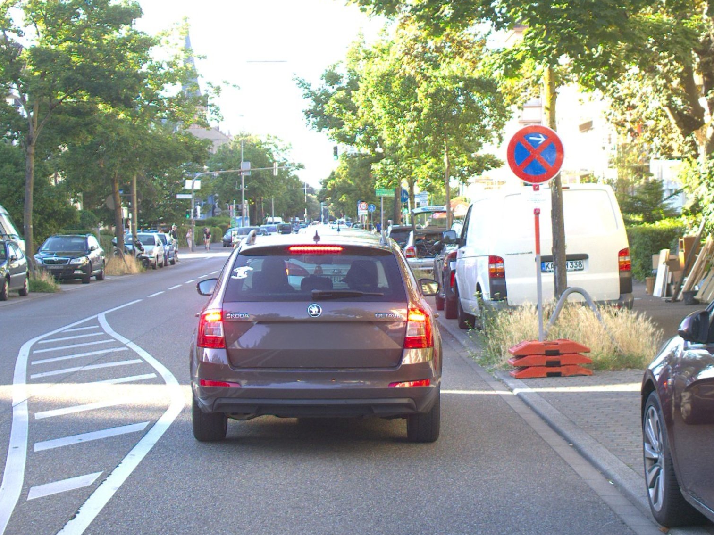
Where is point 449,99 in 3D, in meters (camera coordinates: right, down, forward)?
(2.10, -3.79, 36.63)

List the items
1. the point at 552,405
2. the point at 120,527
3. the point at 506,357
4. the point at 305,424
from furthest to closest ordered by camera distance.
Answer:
1. the point at 506,357
2. the point at 552,405
3. the point at 305,424
4. the point at 120,527

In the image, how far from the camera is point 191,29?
60.2 m

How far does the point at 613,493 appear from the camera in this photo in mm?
9374

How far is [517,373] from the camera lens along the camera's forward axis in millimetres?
16807

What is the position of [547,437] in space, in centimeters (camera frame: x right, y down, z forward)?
(140, 124, 1190)

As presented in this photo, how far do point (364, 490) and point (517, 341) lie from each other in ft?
27.5

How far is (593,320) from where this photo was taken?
1708 centimetres

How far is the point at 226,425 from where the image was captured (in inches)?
428

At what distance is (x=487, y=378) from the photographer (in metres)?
16.5

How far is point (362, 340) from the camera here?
1024 centimetres

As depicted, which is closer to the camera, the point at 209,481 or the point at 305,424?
the point at 209,481

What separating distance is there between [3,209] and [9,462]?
4910 centimetres

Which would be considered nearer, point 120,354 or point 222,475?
point 222,475

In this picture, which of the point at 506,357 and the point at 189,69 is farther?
the point at 189,69

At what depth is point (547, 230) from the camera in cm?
1989

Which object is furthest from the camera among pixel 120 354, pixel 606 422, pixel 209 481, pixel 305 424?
pixel 120 354

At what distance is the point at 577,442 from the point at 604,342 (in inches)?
207

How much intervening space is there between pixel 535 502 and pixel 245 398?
210 centimetres

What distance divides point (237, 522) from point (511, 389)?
293 inches

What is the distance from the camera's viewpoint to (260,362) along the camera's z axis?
10251 millimetres

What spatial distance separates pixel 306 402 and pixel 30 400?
486 cm

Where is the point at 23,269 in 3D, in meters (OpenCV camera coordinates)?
(-7.64, 0.05, 37.04)
